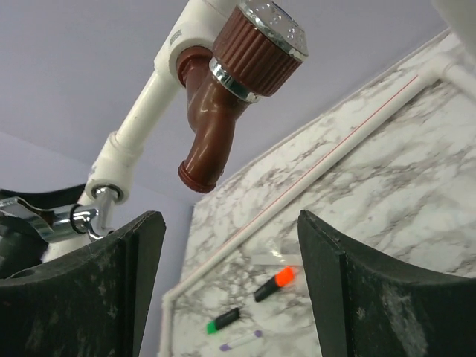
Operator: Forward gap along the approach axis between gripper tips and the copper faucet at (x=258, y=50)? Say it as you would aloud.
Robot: Three centimetres.
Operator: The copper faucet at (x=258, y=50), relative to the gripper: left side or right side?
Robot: Right.
